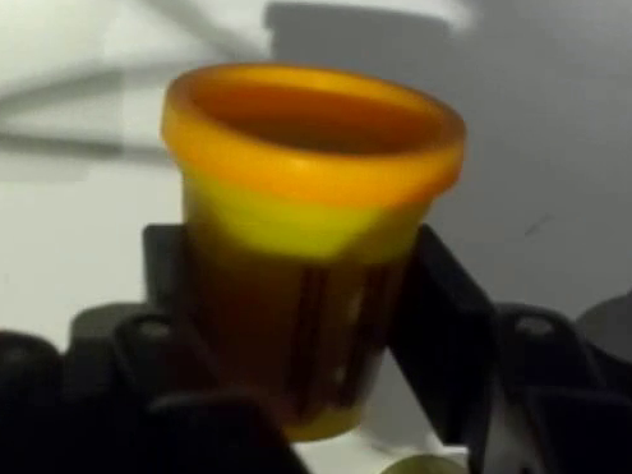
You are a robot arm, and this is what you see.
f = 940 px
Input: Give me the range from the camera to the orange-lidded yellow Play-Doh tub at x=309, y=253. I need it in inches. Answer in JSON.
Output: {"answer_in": 5.8}
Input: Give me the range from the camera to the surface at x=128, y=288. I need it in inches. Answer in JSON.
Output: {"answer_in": 12.0}
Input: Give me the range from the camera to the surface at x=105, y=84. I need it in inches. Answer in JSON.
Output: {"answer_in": 11.0}
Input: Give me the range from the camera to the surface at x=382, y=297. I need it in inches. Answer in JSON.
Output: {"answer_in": 6.3}
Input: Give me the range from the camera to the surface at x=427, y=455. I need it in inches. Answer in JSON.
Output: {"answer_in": 13.4}
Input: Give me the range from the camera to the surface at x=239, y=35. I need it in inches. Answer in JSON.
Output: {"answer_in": 11.0}
